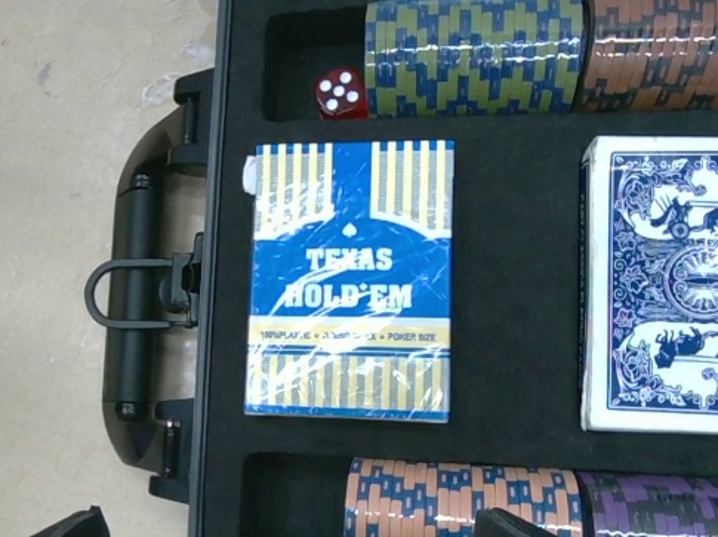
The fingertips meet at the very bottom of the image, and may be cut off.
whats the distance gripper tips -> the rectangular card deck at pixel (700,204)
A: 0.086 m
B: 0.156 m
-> B
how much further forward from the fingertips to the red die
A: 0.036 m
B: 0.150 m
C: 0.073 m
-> B
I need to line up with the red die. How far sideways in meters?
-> Right by 0.018 m
